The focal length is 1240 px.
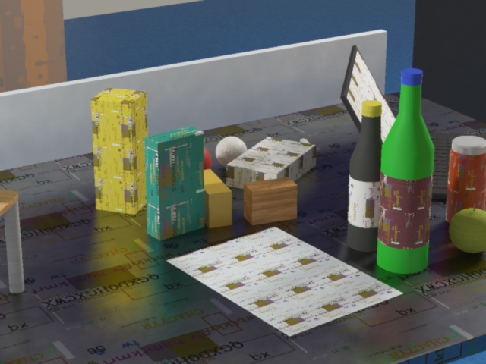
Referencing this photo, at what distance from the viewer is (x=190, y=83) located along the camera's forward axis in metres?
2.488

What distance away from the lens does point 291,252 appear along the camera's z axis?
6.249 feet

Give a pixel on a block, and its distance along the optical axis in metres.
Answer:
(269, 201), 1.999 metres

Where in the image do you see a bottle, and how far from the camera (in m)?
[405, 184], 1.785 m

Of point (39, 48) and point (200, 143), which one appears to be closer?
point (200, 143)

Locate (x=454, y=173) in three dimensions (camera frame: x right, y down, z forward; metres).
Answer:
(0.335, -0.014, 1.960)

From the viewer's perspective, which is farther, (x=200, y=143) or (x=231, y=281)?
(x=200, y=143)

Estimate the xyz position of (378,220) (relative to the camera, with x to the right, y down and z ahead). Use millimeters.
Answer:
(207, 59, 1893)

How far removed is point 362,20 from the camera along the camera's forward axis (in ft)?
21.869

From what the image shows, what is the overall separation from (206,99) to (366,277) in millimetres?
801

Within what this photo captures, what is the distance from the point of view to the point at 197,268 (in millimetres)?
1853

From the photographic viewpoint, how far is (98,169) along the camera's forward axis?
2.034 metres

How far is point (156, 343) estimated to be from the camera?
5.389ft

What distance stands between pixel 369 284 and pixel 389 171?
16.8 cm

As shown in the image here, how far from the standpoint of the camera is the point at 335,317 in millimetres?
1709

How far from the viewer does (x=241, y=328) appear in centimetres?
167.9

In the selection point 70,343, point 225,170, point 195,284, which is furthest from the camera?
point 225,170

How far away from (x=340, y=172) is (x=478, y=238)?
1.344 ft

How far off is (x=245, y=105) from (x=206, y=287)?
84.3 centimetres
